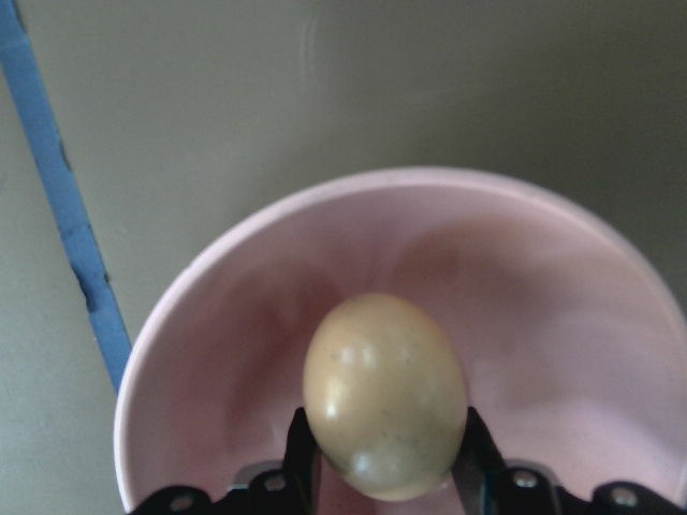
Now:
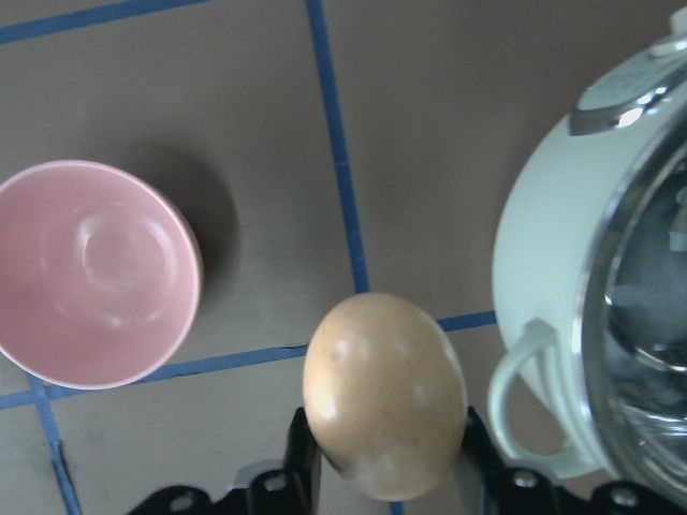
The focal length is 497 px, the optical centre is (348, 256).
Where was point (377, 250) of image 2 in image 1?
out of view
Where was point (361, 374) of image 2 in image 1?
moved
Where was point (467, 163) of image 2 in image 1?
out of view
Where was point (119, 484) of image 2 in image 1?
out of view
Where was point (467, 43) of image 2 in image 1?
out of view
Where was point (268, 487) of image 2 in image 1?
on the gripper
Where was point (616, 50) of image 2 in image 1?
out of view
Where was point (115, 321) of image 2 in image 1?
hidden
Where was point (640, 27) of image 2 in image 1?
out of view
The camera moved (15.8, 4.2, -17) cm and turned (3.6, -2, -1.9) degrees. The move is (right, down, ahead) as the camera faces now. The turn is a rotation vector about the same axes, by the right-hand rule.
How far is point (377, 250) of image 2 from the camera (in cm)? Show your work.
In image 1: out of view, so can't triangulate
Depth by eye ≈ 33.2 cm
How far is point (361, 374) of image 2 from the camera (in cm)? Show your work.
In image 1: it moved, so can't triangulate
Depth by eye ≈ 13.0 cm
